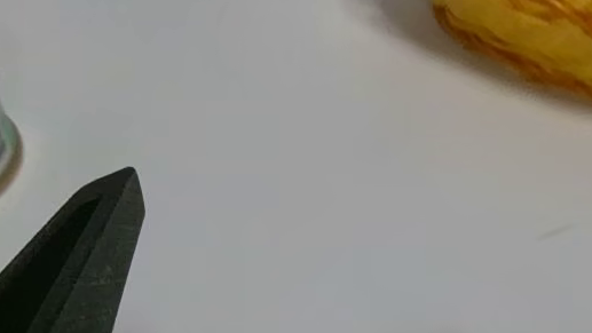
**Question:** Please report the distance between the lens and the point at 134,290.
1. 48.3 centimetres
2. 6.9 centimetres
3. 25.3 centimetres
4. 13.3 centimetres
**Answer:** 3

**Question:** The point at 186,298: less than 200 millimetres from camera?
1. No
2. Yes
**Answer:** 1

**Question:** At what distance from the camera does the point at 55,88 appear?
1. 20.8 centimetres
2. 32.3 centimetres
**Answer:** 2

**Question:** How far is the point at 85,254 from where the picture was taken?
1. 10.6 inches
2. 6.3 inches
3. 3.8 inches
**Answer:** 3

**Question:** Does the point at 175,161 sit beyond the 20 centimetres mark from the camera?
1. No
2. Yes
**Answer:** 2

